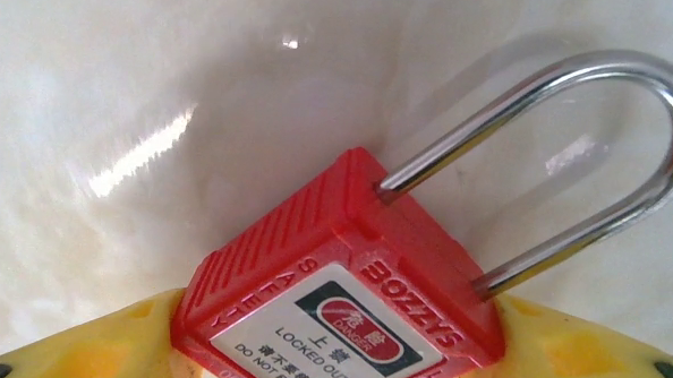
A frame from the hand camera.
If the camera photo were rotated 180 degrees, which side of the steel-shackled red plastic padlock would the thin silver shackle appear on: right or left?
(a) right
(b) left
(b) left
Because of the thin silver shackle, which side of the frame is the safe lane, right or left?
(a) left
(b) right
(a) left
